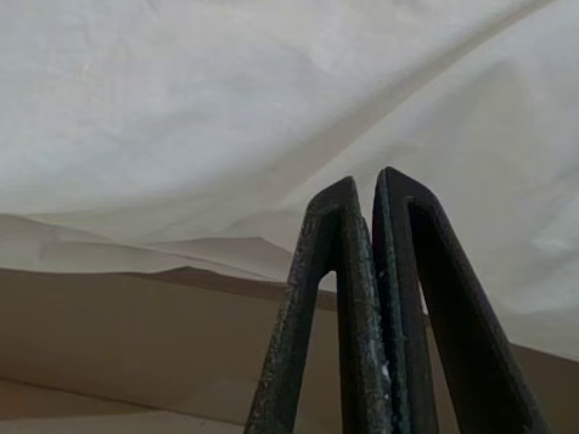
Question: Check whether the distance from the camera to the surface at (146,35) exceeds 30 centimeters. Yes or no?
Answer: yes

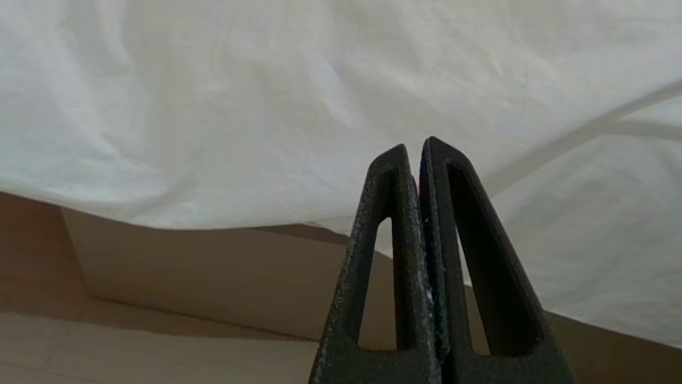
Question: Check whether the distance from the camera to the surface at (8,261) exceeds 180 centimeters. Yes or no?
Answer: no

